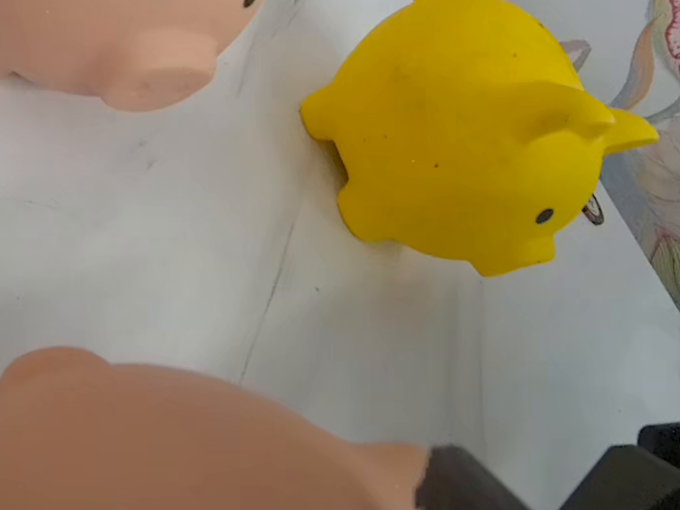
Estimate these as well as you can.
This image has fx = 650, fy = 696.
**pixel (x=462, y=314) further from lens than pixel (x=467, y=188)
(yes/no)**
yes

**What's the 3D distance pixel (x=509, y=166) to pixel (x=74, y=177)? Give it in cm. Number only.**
16.4

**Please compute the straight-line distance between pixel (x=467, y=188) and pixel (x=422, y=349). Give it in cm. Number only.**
8.2

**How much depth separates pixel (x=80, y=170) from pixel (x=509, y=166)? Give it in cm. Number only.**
7.5

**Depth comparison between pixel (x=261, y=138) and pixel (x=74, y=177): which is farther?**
pixel (x=261, y=138)

